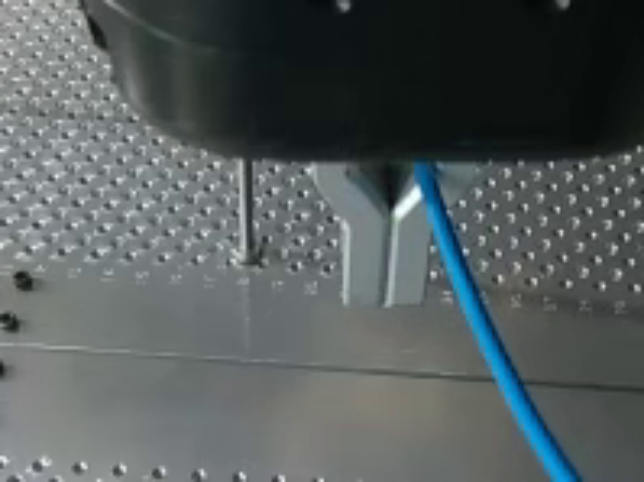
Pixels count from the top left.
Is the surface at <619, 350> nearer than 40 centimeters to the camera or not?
No.
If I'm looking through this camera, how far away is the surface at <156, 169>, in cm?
63.5 centimeters.
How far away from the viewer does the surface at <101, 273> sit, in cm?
57.8 centimeters.
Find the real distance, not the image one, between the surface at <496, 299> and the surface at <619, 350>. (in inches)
2.9 inches.
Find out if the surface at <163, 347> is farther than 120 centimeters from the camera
No.
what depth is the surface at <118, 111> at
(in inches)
26.5 inches.
